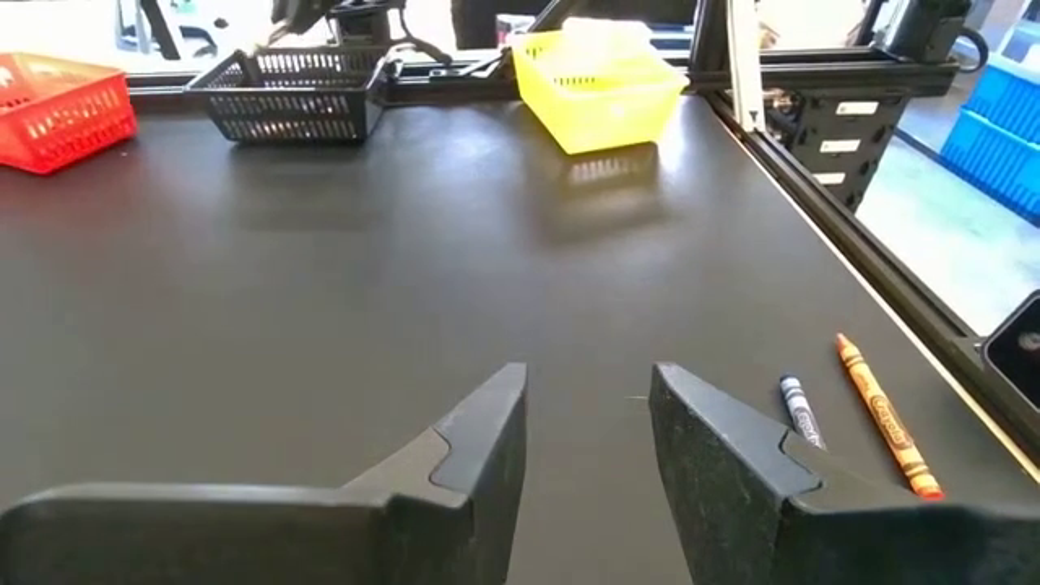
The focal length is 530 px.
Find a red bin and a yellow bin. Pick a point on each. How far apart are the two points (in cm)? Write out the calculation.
Red bin: at (67, 112), depth ~ 42.3 cm
Yellow bin: at (593, 104), depth ~ 40.8 cm
Gap across the image ~ 42.6 cm
Depth gap = 42.3 - 40.8 = 1.5 cm
Straight-line distance = sqrt(gap across the image**2 + depth gap**2) = sqrt(42.6**2 + 1.5**2) = 42.6 cm
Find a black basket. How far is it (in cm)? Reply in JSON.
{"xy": [298, 95], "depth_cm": 43.2}
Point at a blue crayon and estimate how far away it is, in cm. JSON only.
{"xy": [792, 390], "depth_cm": 24.6}
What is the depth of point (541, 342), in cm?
28.5
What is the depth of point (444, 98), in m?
0.54
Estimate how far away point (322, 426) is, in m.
0.24
